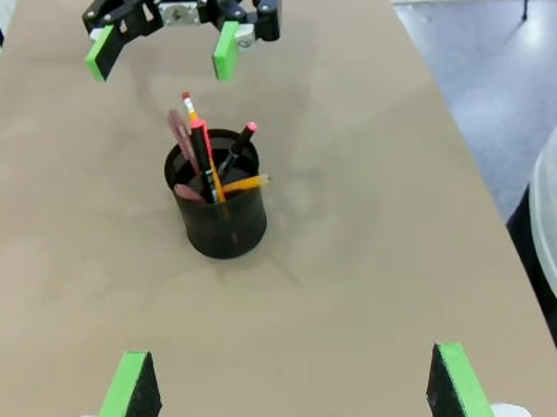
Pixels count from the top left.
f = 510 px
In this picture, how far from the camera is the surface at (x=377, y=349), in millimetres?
446 millimetres.
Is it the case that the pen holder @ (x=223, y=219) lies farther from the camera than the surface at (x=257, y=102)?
Nope.
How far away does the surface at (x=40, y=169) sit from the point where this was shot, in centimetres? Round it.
Looks like 58 centimetres.
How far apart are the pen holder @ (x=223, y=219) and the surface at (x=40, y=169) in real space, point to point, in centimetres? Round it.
Approximately 28 centimetres.
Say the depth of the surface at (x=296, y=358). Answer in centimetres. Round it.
Roughly 44 centimetres.
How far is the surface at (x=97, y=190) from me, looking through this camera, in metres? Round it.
Maybe 0.56 metres.
